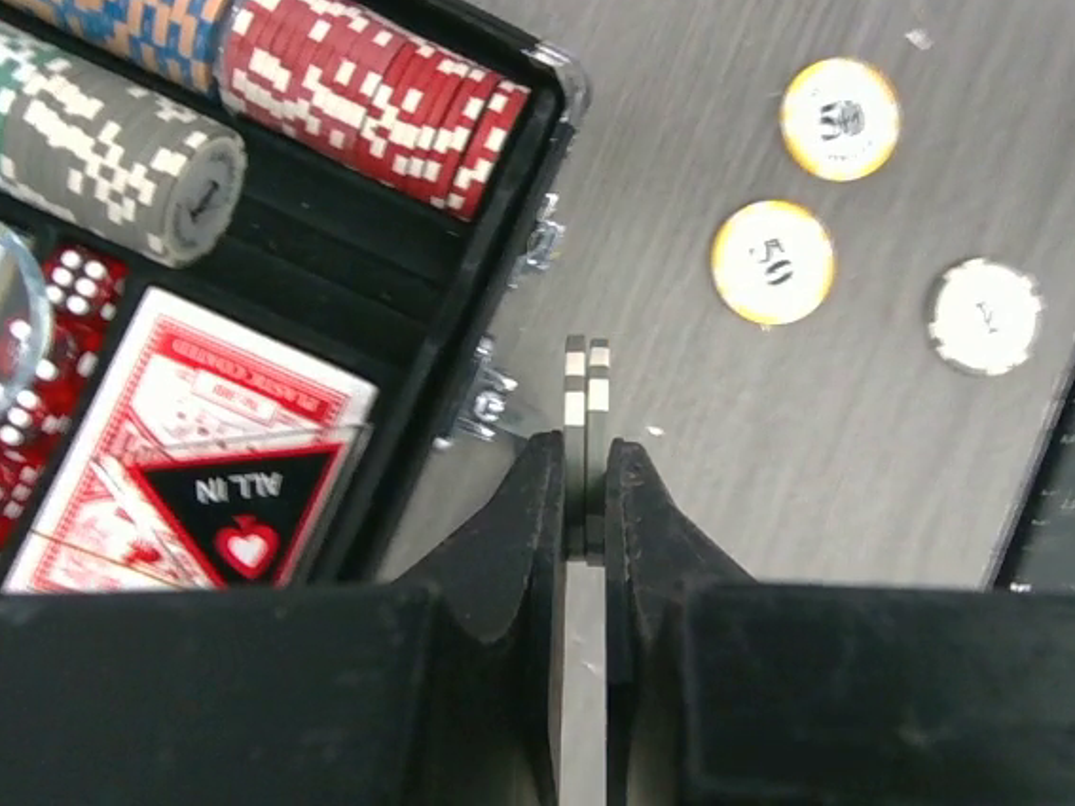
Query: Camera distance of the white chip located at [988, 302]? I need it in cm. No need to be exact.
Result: 28 centimeters
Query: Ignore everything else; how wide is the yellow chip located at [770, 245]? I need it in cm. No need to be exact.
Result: 4 centimeters
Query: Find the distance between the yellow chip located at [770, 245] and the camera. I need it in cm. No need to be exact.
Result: 26 centimeters
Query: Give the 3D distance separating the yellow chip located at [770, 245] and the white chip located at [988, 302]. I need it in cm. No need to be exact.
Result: 8 centimeters
